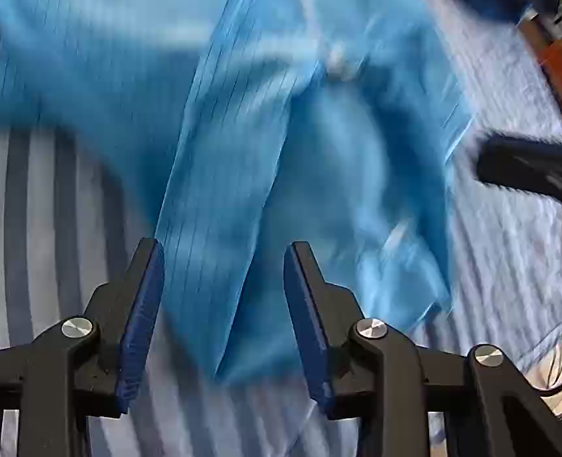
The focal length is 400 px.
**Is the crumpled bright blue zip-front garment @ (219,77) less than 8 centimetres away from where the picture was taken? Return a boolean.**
false

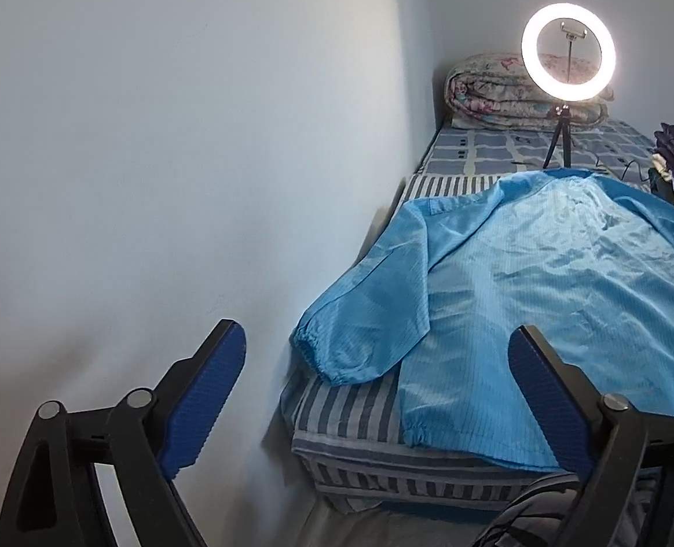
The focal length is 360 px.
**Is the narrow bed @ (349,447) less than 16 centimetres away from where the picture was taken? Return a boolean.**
false

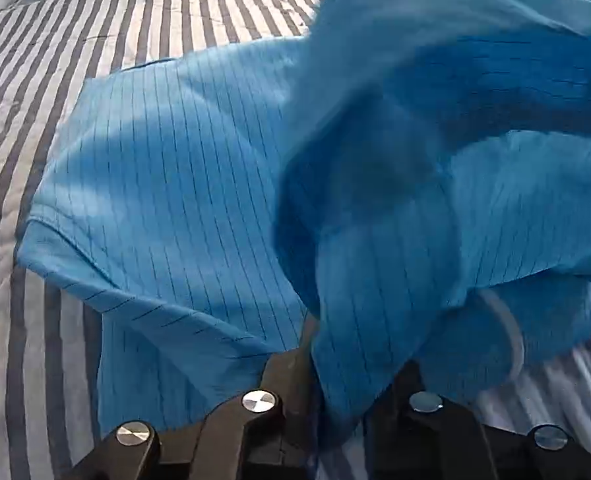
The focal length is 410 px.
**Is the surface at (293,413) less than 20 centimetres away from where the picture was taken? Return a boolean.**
true

